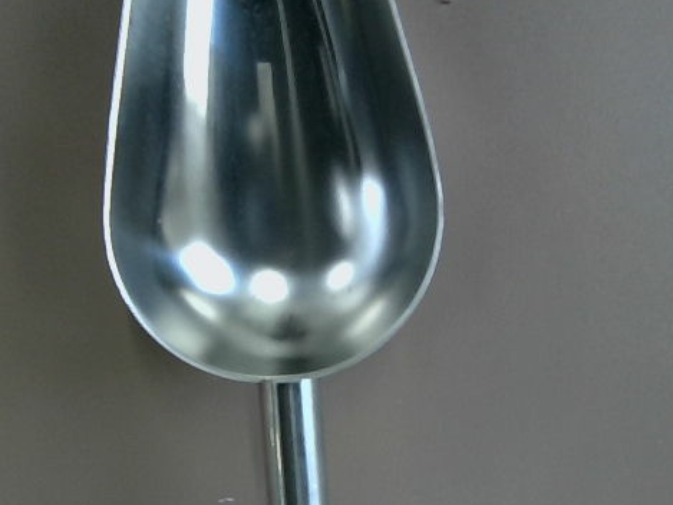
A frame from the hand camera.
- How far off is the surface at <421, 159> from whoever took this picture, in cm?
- Maybe 20.3 cm.
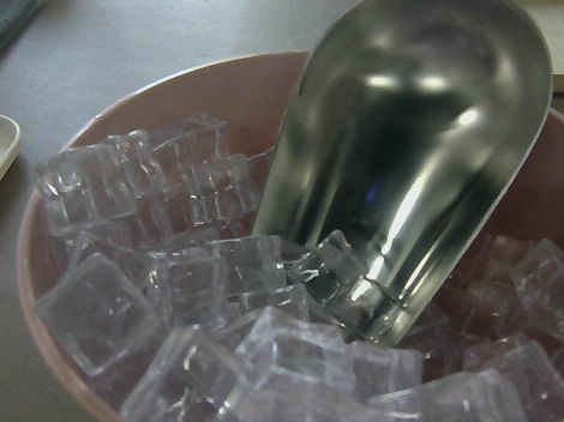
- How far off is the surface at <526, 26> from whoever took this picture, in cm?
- Maybe 18.8 cm.
